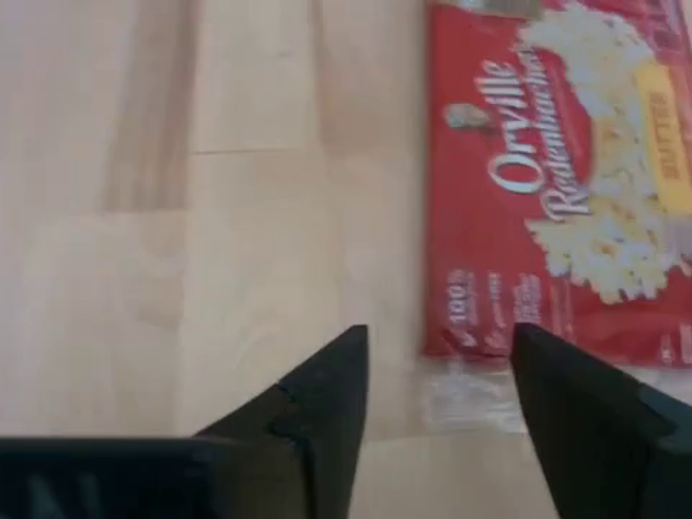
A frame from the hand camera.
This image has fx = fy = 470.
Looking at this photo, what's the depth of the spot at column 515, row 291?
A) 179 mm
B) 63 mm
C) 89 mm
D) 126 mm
D)
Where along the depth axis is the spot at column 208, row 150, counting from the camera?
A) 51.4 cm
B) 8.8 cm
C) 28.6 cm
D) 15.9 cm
D)
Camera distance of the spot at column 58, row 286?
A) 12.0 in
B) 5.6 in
B)
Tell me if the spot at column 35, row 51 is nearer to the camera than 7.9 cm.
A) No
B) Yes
A)
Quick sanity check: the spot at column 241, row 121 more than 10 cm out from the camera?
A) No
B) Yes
B)
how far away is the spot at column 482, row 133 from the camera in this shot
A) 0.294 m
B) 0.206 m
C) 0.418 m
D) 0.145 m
D)
